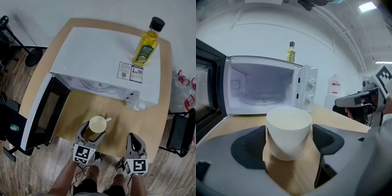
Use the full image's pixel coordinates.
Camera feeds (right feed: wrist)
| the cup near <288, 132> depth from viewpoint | 2 inches |
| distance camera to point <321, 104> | 55 inches |
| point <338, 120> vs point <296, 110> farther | Point <338, 120> |
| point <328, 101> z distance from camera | 52 inches |
